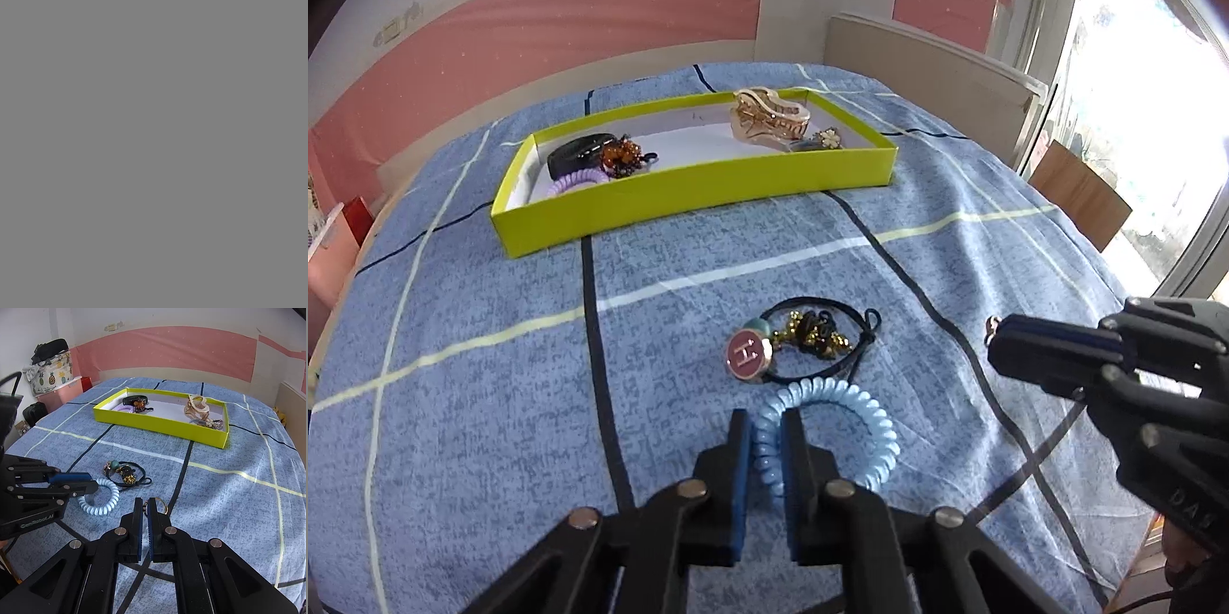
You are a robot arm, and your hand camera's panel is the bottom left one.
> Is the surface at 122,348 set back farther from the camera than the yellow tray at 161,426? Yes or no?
Yes.
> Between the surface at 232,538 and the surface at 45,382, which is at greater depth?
The surface at 45,382.
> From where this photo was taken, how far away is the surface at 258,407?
38.5cm.
